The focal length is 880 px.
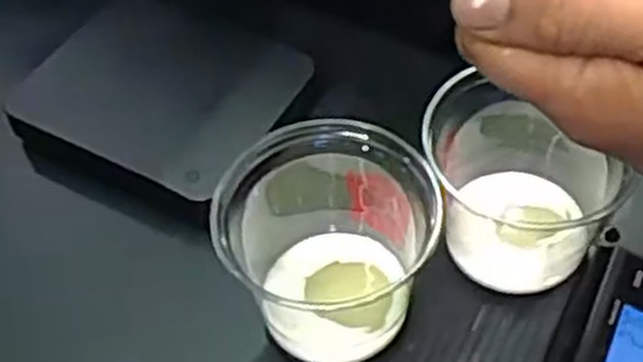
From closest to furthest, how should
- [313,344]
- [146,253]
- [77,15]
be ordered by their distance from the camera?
1. [313,344]
2. [146,253]
3. [77,15]

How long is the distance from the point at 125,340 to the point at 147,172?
0.094 meters

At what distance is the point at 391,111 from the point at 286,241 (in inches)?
5.77

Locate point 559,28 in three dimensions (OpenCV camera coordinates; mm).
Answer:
(63, -41, 232)

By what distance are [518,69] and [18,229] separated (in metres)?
0.377

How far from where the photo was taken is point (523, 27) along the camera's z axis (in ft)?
0.792

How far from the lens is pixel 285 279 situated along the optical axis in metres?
0.439

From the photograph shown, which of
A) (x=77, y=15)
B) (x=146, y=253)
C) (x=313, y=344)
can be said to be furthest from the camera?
(x=77, y=15)

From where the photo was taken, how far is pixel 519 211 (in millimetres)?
456

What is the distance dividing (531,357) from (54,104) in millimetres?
310

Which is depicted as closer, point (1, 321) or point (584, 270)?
point (584, 270)

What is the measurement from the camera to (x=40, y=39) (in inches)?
24.86

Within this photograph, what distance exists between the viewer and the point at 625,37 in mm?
224

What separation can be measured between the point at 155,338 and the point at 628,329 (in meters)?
0.247

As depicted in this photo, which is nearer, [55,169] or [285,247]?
[285,247]

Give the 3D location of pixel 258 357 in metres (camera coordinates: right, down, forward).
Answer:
(-0.032, 0.090, 0.454)

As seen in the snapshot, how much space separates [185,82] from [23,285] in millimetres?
152

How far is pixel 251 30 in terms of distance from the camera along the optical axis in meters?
0.589

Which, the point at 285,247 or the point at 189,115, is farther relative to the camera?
the point at 189,115

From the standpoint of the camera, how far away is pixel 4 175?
1.802 feet

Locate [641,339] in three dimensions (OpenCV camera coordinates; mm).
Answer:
(158, 78, 434)

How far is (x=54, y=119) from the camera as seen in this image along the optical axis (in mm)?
528

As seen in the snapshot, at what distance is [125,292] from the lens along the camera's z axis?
50.2cm
